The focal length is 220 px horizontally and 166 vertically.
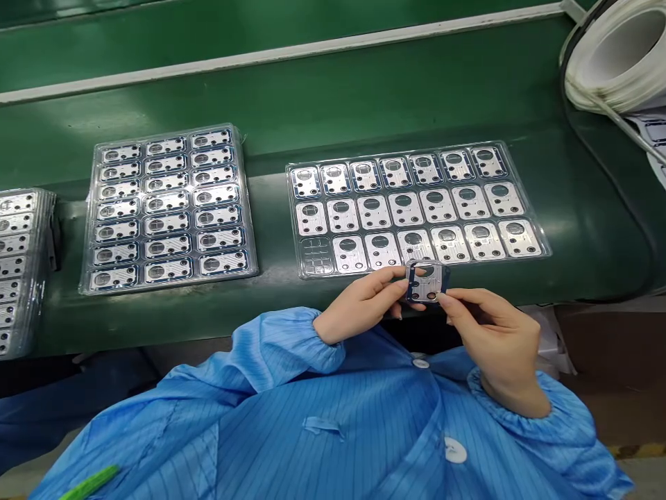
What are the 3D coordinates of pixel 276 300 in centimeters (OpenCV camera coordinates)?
(-7.5, 8.9, 28.7)

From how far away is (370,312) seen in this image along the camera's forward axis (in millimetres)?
213

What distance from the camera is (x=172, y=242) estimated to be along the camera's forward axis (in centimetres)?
29.7

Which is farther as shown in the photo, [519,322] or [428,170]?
[428,170]

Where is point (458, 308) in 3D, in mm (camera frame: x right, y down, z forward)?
(124, 77, 223)

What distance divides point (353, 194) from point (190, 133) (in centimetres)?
29.5

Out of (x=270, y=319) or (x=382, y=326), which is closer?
(x=270, y=319)

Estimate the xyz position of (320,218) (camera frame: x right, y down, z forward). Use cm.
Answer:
(-1.9, -5.9, 31.2)

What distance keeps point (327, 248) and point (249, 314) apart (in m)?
0.155

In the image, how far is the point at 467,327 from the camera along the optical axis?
8.34 inches

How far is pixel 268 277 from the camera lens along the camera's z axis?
29.5cm

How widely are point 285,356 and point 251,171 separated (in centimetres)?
34.0

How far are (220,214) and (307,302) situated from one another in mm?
202

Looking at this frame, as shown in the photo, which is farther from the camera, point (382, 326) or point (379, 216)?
point (382, 326)

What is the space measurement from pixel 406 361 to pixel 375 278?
18.5 centimetres

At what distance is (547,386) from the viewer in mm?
241

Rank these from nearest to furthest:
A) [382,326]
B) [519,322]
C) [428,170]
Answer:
[519,322], [428,170], [382,326]

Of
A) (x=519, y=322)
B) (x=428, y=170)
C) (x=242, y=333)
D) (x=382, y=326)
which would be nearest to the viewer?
(x=519, y=322)

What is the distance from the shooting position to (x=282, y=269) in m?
0.297

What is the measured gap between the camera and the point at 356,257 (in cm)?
29.7

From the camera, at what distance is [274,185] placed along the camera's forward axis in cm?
32.8

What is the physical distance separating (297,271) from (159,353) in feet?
3.874

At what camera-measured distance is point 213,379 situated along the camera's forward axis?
8.72 inches
